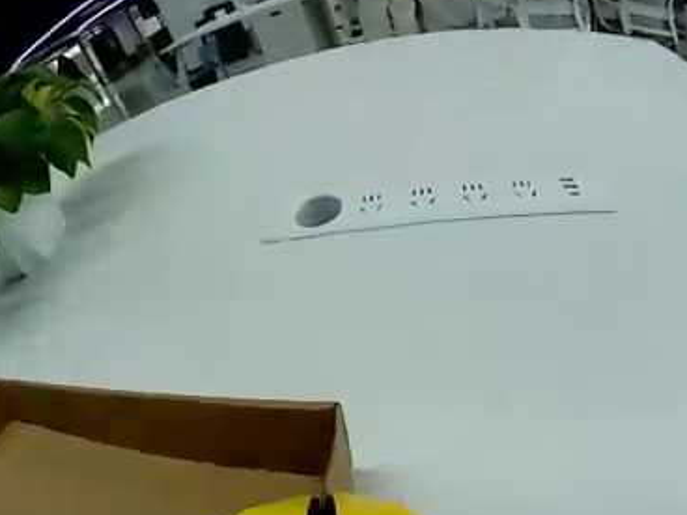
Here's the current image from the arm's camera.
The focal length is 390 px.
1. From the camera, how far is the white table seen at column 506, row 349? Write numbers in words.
Twenty-one centimetres
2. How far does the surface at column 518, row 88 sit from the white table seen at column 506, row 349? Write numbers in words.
Thirty-nine centimetres
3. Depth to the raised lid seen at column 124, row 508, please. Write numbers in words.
Fifteen centimetres
